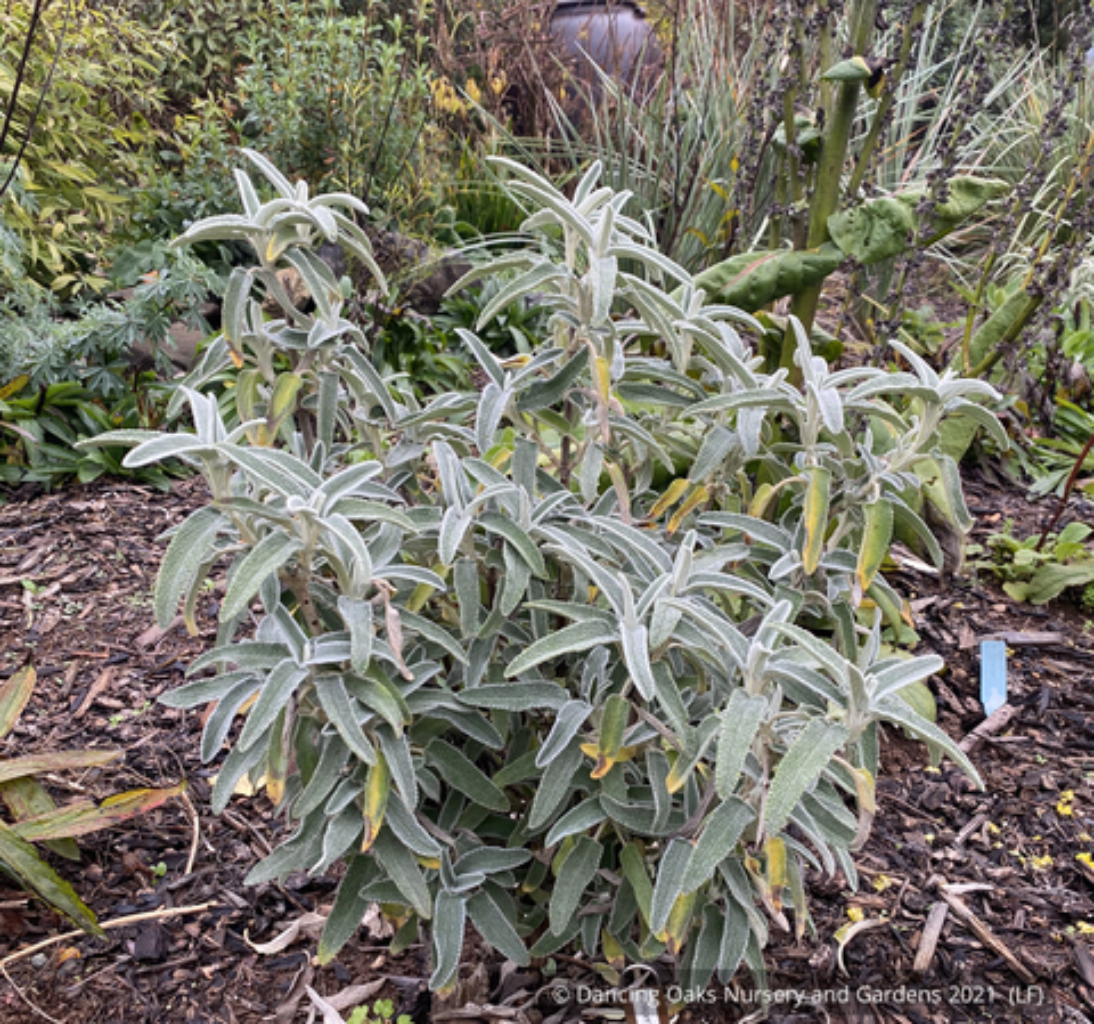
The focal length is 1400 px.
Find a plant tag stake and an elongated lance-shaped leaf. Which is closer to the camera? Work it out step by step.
Plant tag stake: at (992, 676), depth: about 151.2 cm
Elongated lance-shaped leaf: at (801, 769), depth: about 88.9 cm
Comparison: 88.9 < 151.2
Answer: elongated lance-shaped leaf
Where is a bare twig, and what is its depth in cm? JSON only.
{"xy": [988, 938], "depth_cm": 122.4}
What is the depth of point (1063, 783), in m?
1.420
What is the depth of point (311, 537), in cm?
95.4
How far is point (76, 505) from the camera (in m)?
1.808
